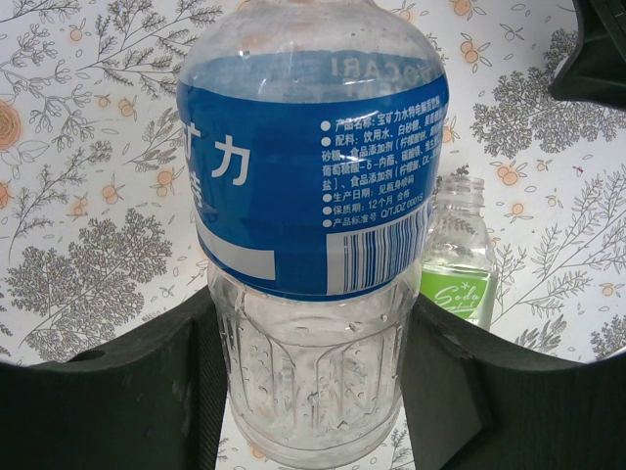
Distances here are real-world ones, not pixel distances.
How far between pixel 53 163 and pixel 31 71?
73 mm

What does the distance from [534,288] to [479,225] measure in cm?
6.7

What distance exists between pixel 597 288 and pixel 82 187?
417 millimetres

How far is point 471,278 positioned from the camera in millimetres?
242

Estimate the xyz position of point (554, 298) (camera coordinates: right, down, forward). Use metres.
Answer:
(0.193, 0.049, 0.299)

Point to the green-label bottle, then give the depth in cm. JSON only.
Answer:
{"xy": [459, 263], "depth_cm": 27.5}

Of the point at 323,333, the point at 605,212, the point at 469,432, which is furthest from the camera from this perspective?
the point at 605,212

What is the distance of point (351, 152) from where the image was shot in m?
0.07

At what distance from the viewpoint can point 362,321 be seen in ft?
0.33

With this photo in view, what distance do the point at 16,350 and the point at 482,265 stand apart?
0.39 meters

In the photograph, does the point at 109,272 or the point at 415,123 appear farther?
the point at 109,272

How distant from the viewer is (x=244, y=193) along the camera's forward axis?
0.249ft

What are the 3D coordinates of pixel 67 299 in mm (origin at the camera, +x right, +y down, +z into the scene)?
(-202, 53, 316)

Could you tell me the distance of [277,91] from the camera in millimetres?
69

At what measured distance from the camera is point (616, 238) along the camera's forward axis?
0.962ft

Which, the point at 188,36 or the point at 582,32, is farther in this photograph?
the point at 188,36

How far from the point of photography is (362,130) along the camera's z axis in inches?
2.70

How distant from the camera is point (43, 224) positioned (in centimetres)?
31.2

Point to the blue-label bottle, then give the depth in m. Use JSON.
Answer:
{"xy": [313, 196], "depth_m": 0.073}
